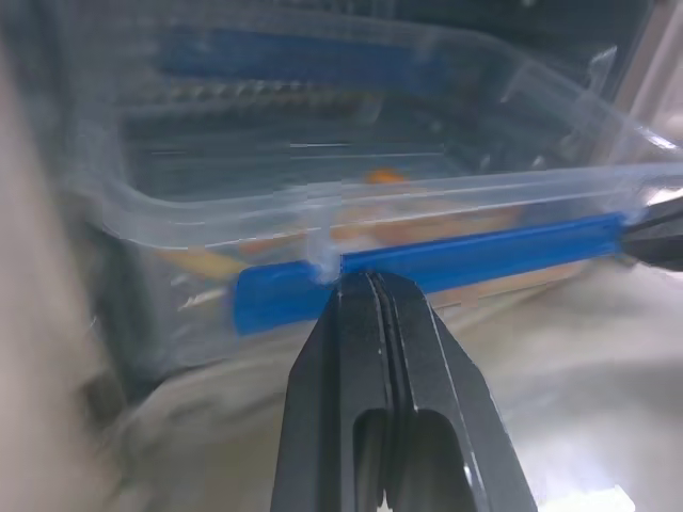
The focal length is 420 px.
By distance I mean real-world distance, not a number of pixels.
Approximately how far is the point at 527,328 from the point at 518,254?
9.8 centimetres

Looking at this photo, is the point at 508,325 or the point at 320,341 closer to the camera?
the point at 320,341

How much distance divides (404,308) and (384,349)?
0.012 metres

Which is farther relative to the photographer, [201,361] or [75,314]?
[201,361]

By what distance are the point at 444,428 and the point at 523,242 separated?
0.283 feet

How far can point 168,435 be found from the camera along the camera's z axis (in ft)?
0.450

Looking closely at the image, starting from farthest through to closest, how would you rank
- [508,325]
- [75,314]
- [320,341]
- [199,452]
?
[508,325] → [199,452] → [75,314] → [320,341]

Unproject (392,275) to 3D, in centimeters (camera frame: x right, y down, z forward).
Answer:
(1.0, 0.4, 8.5)

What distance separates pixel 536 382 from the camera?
0.618ft

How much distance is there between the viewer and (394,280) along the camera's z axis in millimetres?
84

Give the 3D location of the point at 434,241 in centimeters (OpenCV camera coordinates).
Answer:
(2.5, -0.4, 11.1)

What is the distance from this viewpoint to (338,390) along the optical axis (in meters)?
0.060

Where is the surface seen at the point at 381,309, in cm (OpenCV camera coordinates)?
(0.7, 0.9, 7.4)

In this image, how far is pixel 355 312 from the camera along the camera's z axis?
7.2 cm

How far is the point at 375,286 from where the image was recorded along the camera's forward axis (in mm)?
82

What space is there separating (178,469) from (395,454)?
0.326 feet

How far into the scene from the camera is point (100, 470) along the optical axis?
0.124 m

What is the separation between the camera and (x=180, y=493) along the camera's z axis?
0.128m

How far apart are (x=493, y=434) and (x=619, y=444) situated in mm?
157

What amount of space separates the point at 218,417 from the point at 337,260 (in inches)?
3.27

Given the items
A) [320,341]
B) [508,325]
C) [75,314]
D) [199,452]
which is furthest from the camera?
[508,325]

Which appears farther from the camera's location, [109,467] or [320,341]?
[109,467]

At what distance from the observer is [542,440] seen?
170mm
